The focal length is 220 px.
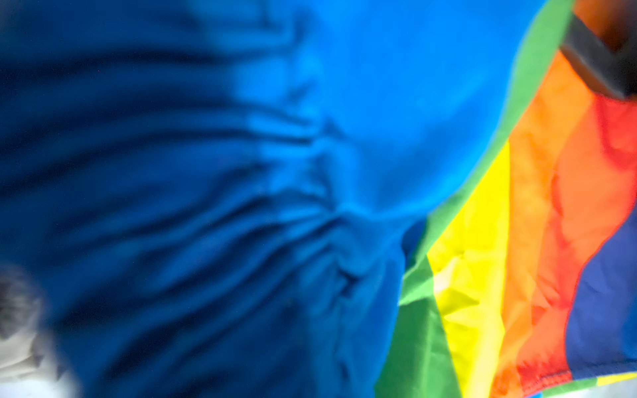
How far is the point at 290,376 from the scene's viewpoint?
0.13 metres

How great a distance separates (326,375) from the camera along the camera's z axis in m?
0.07

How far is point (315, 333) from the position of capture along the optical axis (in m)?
0.14
